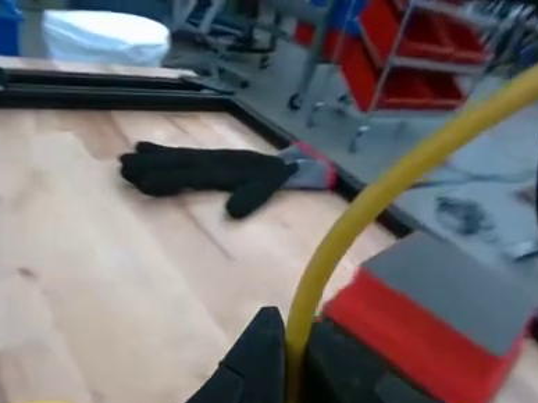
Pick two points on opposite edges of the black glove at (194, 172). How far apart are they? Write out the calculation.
Real size ≈ 14.4 cm
Endpoints: (123, 154), (274, 192)
Apparent size = √((274 − 123)² + (192 − 154)²) = 156 px
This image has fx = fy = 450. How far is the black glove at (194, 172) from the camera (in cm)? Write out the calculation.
Distance from the camera = focal length × real size / apparent size = 450 × 14.4 / 156 = 41.5 cm
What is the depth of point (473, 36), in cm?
313.8
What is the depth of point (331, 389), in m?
0.071
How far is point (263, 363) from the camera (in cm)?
7.6
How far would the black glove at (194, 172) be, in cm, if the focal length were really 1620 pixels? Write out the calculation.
Distance from the camera = focal length × real size / apparent size = 1620 × 14.4 / 156 = 149.5 cm
